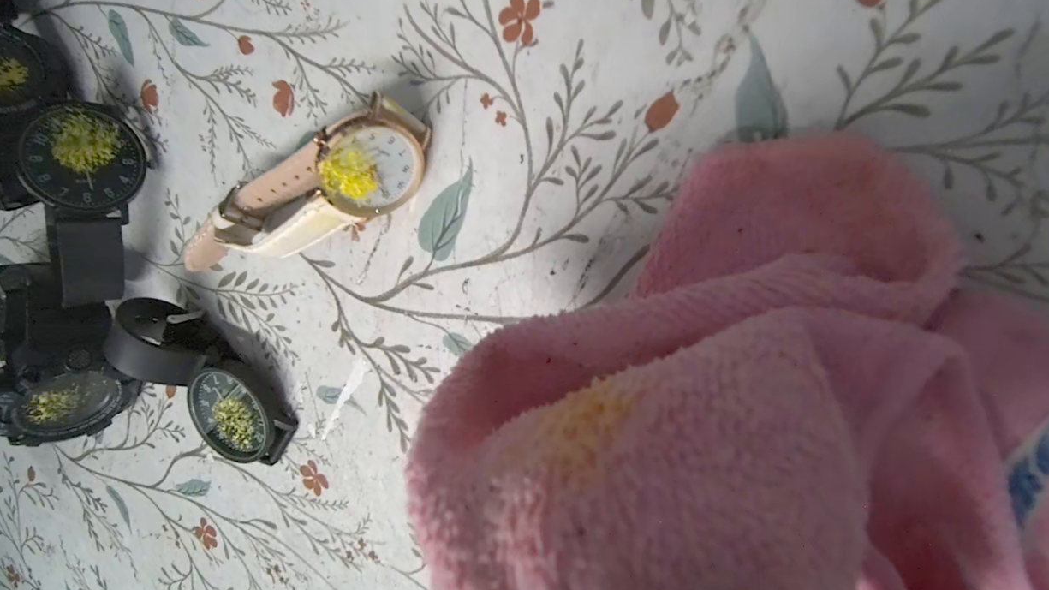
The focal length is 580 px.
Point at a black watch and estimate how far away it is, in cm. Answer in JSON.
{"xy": [168, 348], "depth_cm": 22.3}
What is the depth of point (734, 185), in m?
0.134
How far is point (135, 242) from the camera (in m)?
0.258
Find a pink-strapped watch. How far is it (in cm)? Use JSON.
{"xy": [350, 176], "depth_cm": 16.9}
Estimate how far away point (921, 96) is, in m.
0.124
